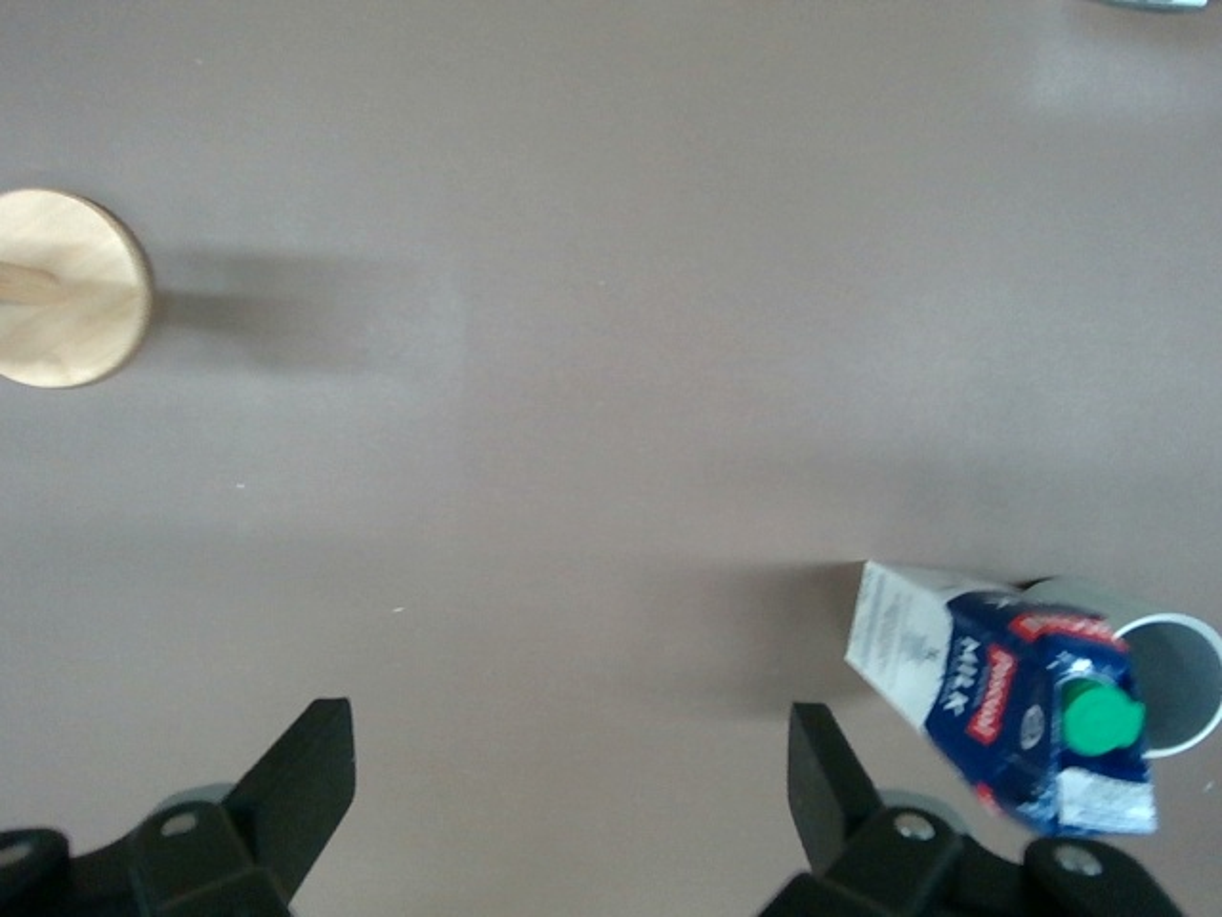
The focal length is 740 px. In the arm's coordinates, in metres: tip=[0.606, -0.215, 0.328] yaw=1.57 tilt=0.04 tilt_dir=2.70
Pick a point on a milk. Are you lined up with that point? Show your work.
Milk: pixel (1003, 688)
Spot straight below the gripper: (595, 532)
Gap right in the image ~ 0.192 m
Gap up in the image ~ -0.056 m
Image right, in the arm's axes = (cos(yaw), sin(yaw)) = (cos(1.57), sin(1.57)) = (0.001, 1.000)
Image up, in the arm's axes = (-sin(yaw), cos(yaw)) = (-1.000, 0.001)
Move = gap right * image right + gap up * image up = 0.192 * (0.001, 1.000) + (-0.056) * (-1.000, 0.001) = (0.056, 0.192) m
Target = tip + move = (0.606, -0.215) + (0.056, 0.192) = (0.662, -0.023) m
Length of the move = sqrt(0.056**2 + 0.192**2) = 0.200 m
Lined up (within 0.02 m)? 0.200 >= 0.02, so no
